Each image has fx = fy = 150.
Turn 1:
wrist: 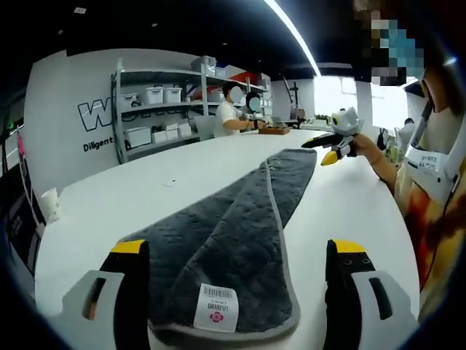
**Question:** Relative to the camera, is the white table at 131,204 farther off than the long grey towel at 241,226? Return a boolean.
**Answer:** True

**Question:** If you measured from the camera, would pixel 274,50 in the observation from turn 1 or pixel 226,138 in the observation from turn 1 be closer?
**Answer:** Pixel 226,138 in the observation from turn 1.

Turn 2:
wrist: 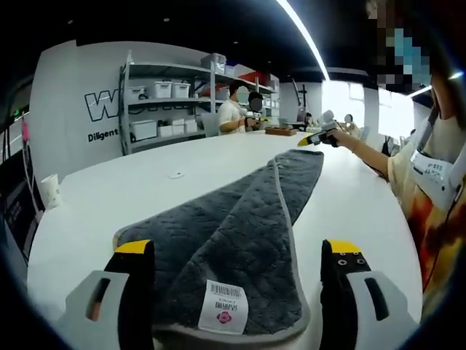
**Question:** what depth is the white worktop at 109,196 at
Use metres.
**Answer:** 0.29 metres.

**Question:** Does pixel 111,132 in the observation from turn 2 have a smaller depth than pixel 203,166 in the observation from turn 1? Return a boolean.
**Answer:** False

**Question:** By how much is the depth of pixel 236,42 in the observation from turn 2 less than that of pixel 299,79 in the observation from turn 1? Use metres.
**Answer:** 2.70 metres.

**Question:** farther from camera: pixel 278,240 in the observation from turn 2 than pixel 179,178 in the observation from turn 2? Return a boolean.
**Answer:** False

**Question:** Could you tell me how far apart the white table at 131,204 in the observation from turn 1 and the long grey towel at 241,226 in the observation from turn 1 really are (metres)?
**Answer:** 0.28 metres.

